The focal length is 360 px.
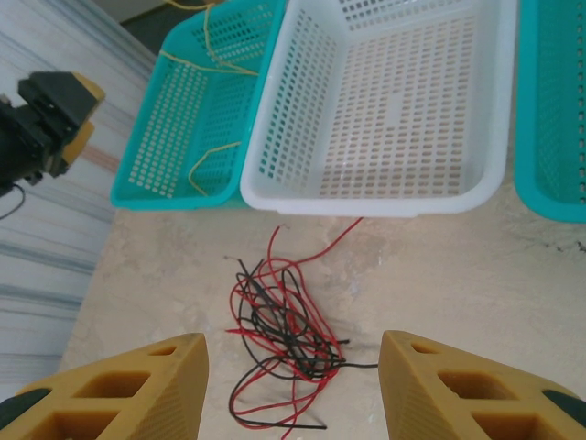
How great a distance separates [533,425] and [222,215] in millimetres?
530

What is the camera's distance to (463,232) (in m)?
0.373

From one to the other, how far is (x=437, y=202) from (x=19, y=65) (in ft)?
2.402

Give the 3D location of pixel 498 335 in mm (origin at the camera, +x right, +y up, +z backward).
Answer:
(190, -107, -327)

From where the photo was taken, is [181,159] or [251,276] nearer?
[251,276]

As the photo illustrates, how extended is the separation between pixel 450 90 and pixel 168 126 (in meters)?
0.452

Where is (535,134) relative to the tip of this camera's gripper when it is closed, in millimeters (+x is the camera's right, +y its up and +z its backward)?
(184, 97, -177)

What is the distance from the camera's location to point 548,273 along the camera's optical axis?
0.323m

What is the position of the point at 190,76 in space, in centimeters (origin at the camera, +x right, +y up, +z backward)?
(-18.6, 26.2, -66.7)

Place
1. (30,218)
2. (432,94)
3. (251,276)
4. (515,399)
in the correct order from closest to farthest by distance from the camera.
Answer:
1. (515,399)
2. (432,94)
3. (251,276)
4. (30,218)

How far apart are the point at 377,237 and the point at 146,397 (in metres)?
0.379

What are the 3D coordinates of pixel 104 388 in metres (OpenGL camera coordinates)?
(-0.038, -0.034, -0.072)

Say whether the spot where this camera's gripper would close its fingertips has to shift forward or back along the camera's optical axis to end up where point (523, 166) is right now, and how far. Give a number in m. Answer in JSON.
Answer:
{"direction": "forward", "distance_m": 0.172}

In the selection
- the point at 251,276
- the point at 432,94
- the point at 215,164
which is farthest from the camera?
the point at 215,164

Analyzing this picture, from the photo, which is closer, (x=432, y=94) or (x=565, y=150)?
(x=565, y=150)

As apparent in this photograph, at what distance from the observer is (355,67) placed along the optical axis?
517 millimetres

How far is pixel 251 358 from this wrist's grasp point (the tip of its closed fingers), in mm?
390

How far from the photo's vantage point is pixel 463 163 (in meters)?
0.390

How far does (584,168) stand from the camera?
0.333 metres

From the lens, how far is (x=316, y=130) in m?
0.497

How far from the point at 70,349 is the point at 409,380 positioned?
0.754m

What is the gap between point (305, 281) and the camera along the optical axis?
450mm

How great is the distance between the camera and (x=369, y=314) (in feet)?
1.294

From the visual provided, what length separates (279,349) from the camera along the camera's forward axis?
0.421 m

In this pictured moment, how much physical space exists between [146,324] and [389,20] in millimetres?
582

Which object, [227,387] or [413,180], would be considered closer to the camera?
[413,180]

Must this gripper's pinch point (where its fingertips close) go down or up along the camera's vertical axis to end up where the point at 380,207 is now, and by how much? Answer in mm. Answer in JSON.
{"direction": "up", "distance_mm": 43}
